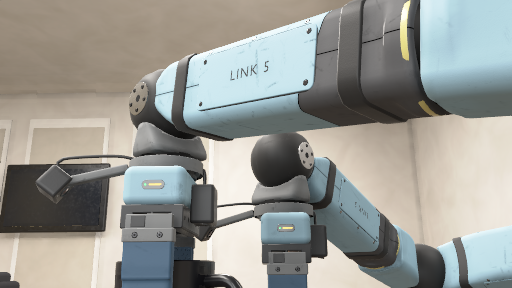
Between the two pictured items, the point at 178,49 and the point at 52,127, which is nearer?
the point at 178,49

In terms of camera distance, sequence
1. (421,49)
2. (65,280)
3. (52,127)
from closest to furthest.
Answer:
(421,49) → (65,280) → (52,127)

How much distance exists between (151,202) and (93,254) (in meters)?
4.365

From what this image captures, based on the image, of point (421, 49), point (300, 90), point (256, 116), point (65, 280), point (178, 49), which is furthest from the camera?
point (65, 280)

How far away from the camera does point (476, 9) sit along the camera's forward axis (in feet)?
0.716

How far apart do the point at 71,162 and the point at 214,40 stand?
80.59 inches

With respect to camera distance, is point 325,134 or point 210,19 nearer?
point 210,19

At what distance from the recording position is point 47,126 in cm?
473.0

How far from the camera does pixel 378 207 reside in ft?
14.575

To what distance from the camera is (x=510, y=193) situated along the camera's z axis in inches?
110.68

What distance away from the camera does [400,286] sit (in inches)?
29.16

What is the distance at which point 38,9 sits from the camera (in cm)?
331.5

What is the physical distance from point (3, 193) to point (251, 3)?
10.566 ft

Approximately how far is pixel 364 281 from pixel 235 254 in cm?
125.0

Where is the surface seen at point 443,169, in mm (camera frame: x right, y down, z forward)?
(1608, 219, 3855)

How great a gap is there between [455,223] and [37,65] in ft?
12.942

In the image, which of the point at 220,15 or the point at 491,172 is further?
the point at 220,15

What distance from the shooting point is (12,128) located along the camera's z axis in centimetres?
474.8

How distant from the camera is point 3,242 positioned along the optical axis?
4423mm

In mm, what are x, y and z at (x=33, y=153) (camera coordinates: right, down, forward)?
(-2299, 98, 4645)

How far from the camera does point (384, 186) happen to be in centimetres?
449.8

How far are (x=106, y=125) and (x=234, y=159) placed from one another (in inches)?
55.09

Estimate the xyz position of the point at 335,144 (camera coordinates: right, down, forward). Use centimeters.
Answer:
(81.8, 0.5, 462.8)
